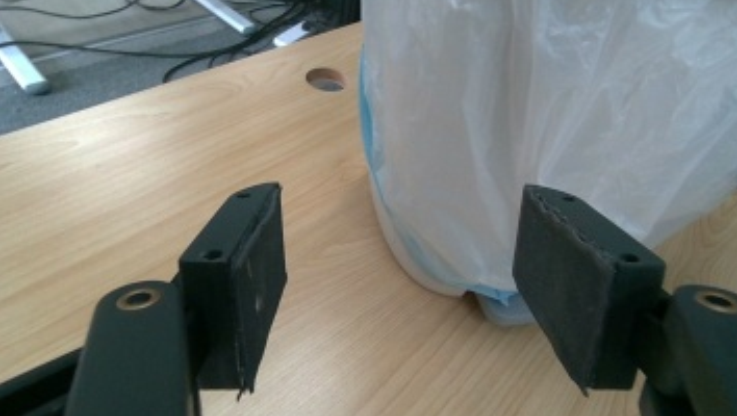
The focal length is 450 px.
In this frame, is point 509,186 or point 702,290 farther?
point 509,186

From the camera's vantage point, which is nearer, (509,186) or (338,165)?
(509,186)

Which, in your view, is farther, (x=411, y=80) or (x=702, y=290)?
(x=411, y=80)

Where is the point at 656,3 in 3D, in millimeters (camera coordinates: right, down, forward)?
(102, -73, 161)

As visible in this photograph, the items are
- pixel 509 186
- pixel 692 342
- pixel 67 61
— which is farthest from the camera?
pixel 67 61

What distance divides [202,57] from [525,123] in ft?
5.339

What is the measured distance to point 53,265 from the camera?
305mm

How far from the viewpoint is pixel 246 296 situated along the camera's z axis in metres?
0.083

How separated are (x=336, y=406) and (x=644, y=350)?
229 mm

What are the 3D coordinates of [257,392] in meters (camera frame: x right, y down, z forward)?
(-0.068, 0.112, 0.270)

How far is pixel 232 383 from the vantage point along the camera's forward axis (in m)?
0.083

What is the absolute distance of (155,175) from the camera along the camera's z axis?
0.377 m

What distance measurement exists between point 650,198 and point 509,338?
15.4 centimetres

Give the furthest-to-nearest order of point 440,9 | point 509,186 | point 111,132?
point 111,132 → point 509,186 → point 440,9

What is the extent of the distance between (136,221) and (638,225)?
0.332 meters

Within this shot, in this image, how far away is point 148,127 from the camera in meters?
0.417

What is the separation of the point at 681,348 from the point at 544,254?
0.037m

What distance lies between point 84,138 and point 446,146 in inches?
13.10

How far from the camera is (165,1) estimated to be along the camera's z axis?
183.5 centimetres

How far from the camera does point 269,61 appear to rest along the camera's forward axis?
52.7cm

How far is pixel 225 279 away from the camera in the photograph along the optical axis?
77 millimetres

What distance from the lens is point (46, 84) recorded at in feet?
4.384

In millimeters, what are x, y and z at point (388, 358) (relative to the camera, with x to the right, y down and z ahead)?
(13, 101, 299)
